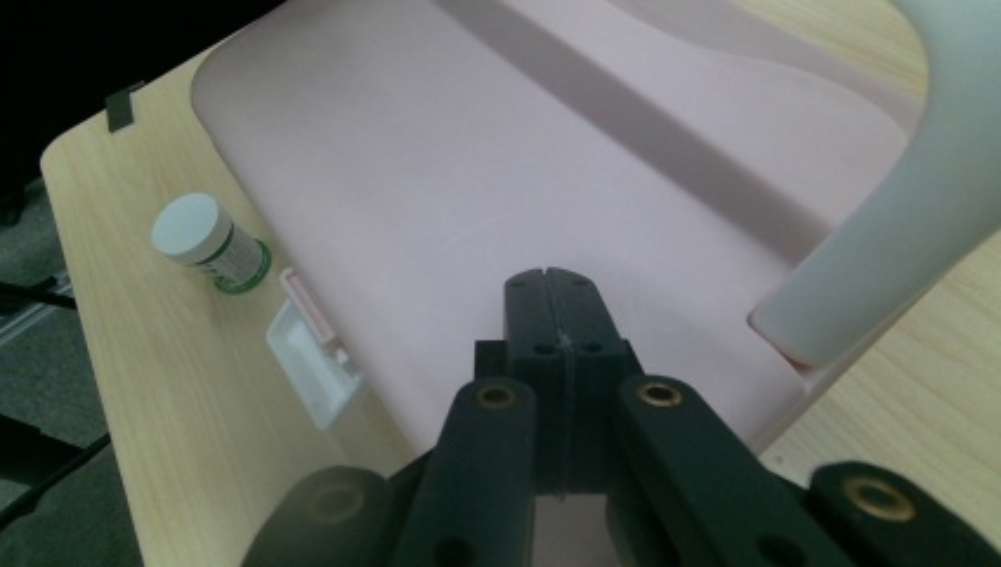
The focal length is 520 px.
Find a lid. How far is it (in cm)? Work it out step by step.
Position in the image: (192, 225)
Edges: (167, 254), (217, 203)
Apparent size = √((217 − 167)² + (254 − 203)²) = 71 px
Actual size ≈ 3.7 cm
Depth = focal length × actual size ÷ apparent size = 520 × 3.7 ÷ 71 = 27.1 cm
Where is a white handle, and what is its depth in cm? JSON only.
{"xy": [921, 220], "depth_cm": 7.0}
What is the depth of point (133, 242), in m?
0.361
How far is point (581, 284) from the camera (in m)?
0.094
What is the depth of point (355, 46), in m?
0.168
